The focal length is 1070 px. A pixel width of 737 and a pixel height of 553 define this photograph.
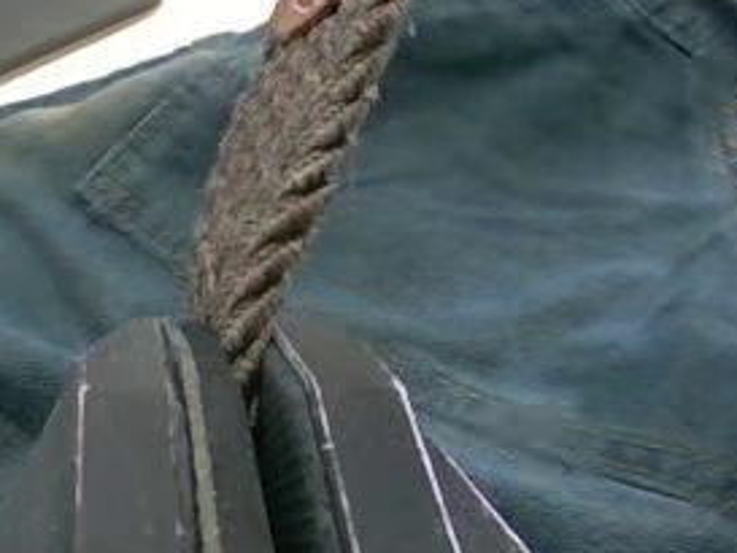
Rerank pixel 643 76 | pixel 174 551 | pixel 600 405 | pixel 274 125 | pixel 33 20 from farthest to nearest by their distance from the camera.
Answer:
pixel 33 20 → pixel 643 76 → pixel 600 405 → pixel 274 125 → pixel 174 551

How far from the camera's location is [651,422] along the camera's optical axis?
0.23 meters

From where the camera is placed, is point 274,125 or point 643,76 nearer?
point 274,125

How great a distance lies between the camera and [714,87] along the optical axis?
0.33 metres

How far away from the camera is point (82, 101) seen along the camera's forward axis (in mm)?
330

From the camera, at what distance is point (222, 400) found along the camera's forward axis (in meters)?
0.07

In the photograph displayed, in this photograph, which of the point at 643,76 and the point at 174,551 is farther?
the point at 643,76

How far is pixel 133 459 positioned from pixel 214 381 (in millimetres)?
11

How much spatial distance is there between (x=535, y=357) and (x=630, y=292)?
0.100 ft

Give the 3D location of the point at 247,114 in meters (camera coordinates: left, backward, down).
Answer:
(0.012, -0.101, -0.015)

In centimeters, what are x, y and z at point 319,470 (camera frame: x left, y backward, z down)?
(0.3, -6.8, 1.2)

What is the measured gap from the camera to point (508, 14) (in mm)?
342

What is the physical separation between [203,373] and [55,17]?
492mm

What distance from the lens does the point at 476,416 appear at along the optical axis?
0.792ft

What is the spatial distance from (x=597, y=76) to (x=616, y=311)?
0.10m

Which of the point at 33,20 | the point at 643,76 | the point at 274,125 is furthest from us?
the point at 33,20

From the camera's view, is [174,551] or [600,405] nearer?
[174,551]

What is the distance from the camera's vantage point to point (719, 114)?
1.062 ft

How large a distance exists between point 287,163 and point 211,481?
0.100 feet

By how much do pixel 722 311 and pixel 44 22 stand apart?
385 millimetres

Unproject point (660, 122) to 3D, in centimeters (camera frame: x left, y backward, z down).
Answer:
(-8.1, -32.3, -4.3)

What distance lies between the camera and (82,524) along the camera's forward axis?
61 mm

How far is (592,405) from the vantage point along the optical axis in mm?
238
